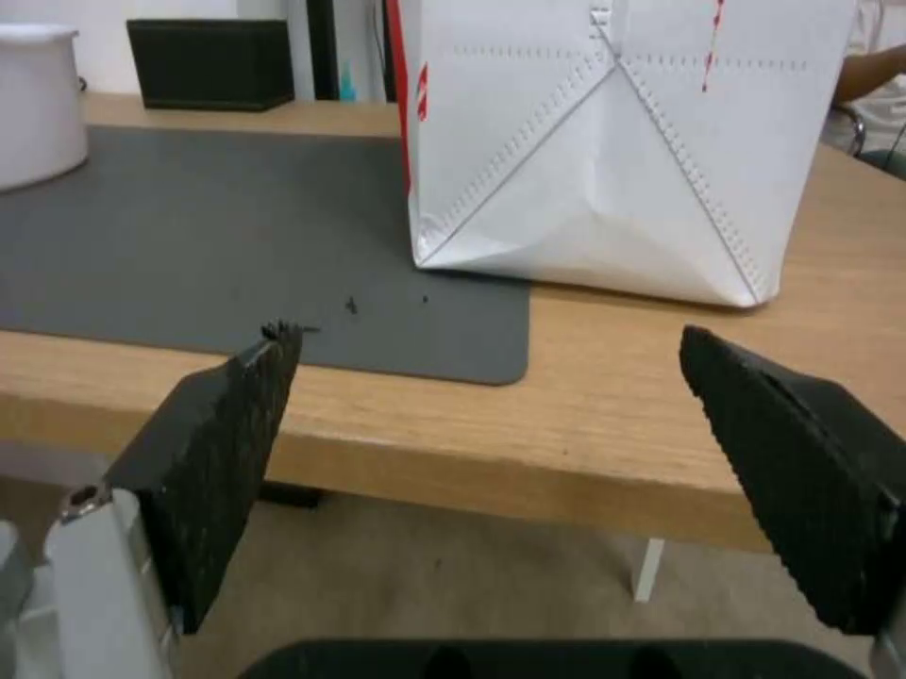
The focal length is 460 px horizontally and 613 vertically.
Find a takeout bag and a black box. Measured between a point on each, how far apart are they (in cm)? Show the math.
Takeout bag: pixel (621, 144), depth ≈ 23.8 cm
Black box: pixel (212, 64), depth ≈ 68.7 cm
Offset in the image plane ≈ 50.9 cm
Depth offset = 68.7 - 23.8 = 44.9 cm
Distance = √(offset in the image plane² + depth offset²) = √(50.9² + 44.9²) = 67.9 cm
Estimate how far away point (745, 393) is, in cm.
9.8
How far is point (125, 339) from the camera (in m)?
0.240
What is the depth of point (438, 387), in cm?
21.7
